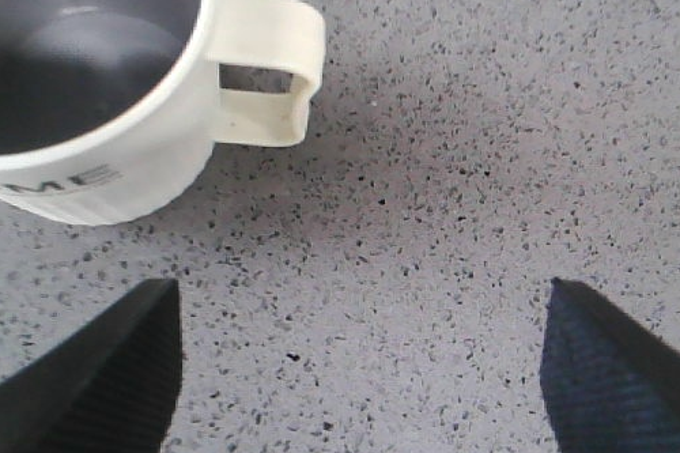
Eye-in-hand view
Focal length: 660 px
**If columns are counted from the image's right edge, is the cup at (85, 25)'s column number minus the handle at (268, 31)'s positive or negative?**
positive

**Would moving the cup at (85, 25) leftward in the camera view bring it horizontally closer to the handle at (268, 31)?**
no

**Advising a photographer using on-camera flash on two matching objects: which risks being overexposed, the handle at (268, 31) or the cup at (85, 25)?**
the handle

